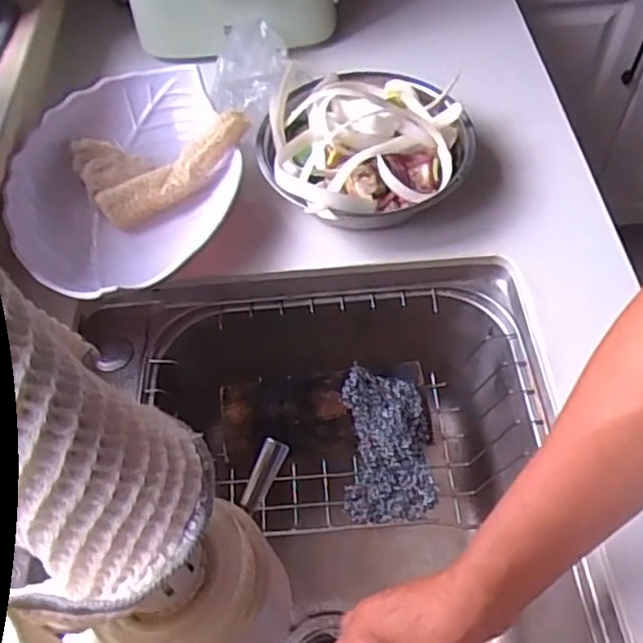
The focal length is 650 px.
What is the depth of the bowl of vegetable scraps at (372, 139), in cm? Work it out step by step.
Edges: (256, 149), (475, 149)
Actual size ~ 21.3 cm
Size in the image = 475 - 256 = 219 px
Depth = focal length * actual size / size in the image = 650 * 21.3 / 219 = 63.2 cm
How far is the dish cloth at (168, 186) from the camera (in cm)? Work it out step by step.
Edges: (72, 160), (249, 126)
Actual size ~ 18.0 cm
Size in the image = sqrt((249 - 72)**2 + (160 - 126)**2) = 180 px
Depth = focal length * actual size / size in the image = 650 * 18.0 / 180 = 65.0 cm
